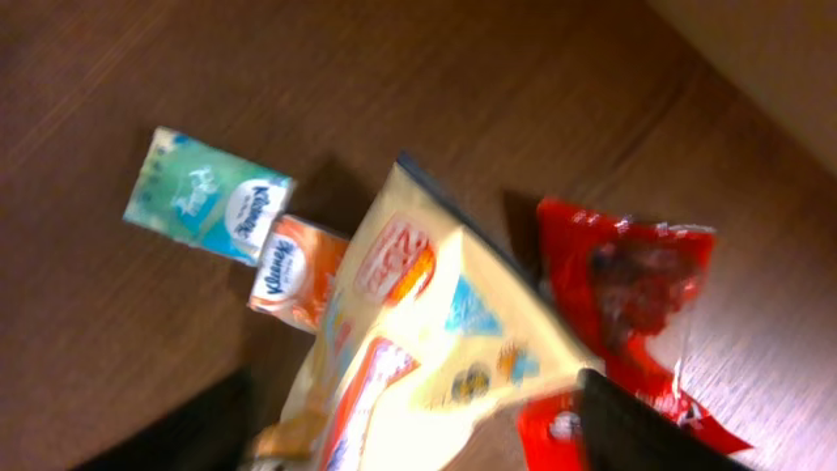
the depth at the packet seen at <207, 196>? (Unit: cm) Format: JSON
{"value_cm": 22.2}
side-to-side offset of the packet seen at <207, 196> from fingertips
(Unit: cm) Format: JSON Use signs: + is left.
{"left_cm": 11.0}
